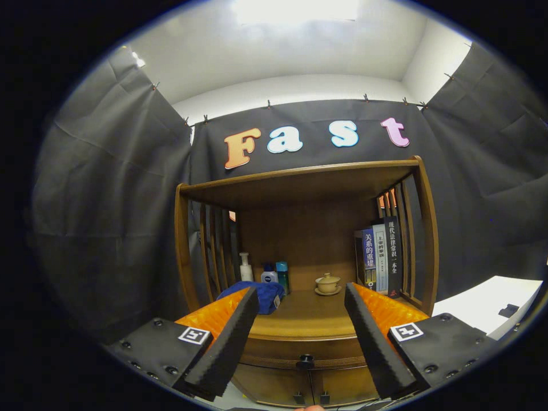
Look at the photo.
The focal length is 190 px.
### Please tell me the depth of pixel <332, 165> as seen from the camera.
About 36.5 cm

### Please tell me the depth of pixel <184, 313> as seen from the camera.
About 92.2 cm

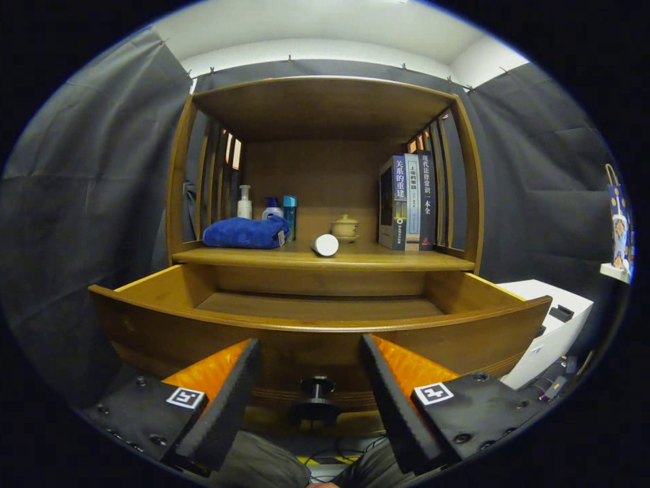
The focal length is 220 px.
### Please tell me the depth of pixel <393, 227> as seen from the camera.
About 48.7 cm

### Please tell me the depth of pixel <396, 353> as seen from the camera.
About 11.6 cm

